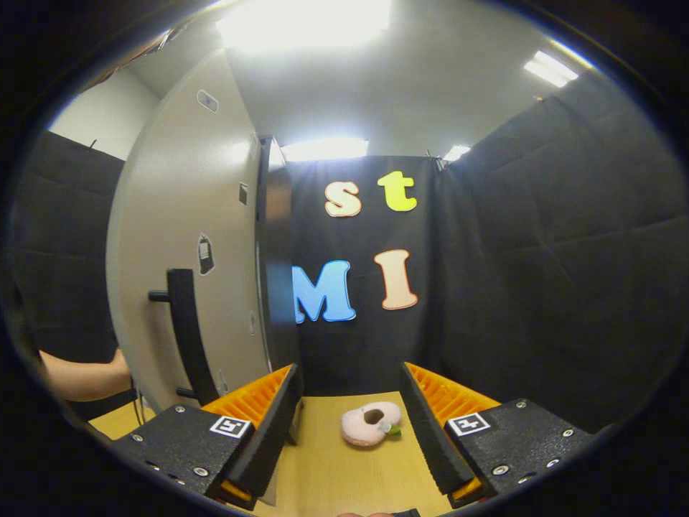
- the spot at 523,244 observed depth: 66.4 centimeters
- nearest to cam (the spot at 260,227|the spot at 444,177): The spot at 260,227
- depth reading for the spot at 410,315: 97.4 centimeters
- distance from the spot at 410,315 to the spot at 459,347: 28.4 centimeters
